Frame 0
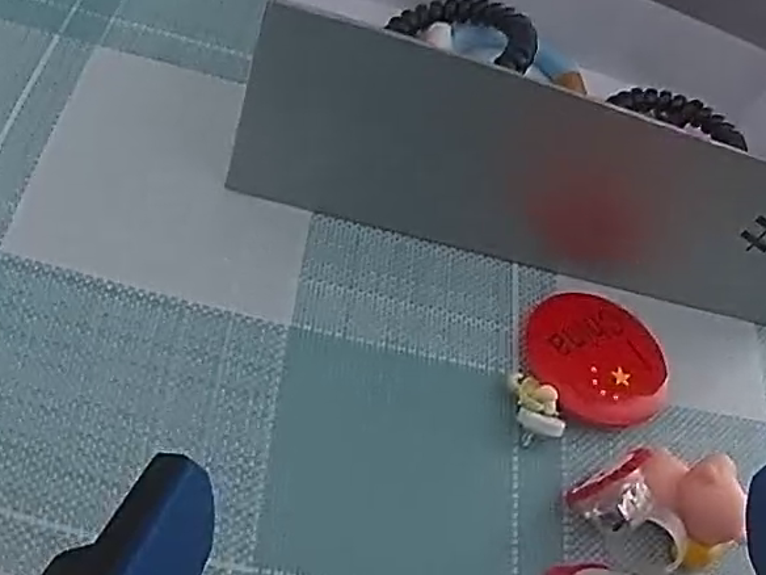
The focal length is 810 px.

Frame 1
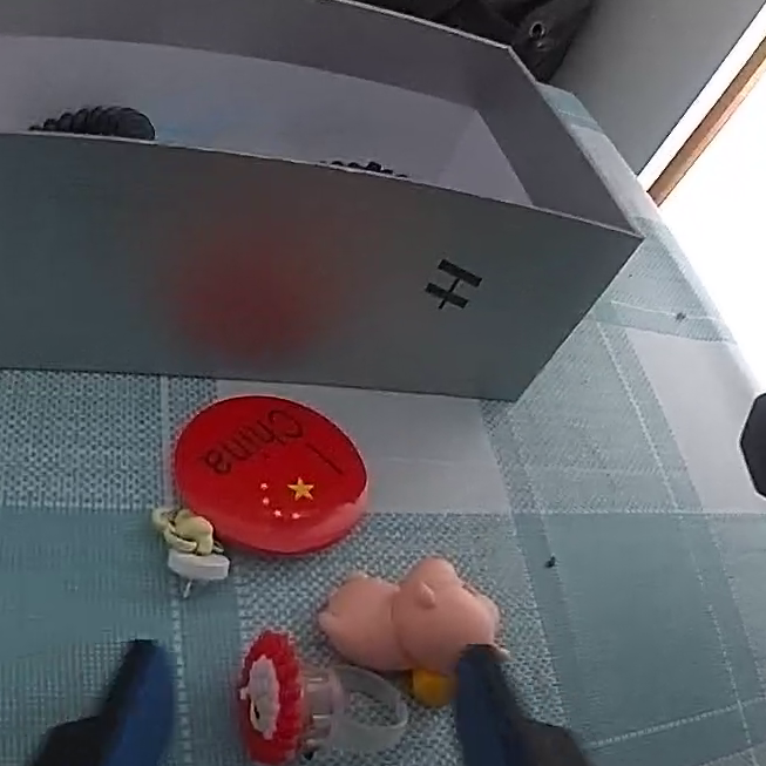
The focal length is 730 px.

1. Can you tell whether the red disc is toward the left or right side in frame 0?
right
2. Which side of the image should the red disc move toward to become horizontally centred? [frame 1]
right
